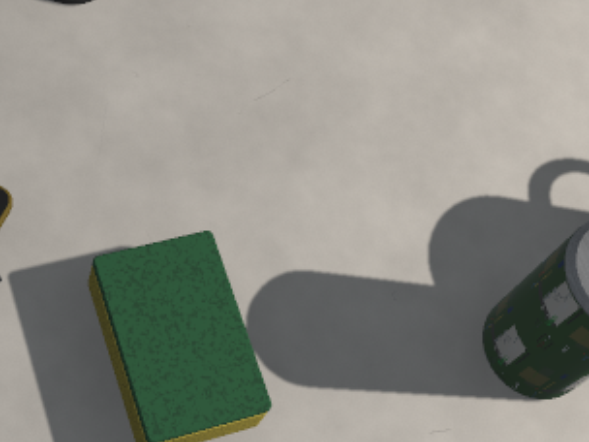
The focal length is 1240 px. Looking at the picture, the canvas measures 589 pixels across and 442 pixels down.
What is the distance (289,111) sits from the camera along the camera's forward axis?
775 mm

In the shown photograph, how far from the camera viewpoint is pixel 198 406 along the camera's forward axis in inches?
25.39

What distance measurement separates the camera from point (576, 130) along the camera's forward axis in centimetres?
82.2

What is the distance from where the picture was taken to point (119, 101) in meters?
0.75

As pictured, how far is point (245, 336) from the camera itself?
26.27 inches

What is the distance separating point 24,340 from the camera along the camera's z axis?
26.52 inches

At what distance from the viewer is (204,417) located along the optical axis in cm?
64.3

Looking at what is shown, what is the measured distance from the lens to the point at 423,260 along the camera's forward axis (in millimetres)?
754
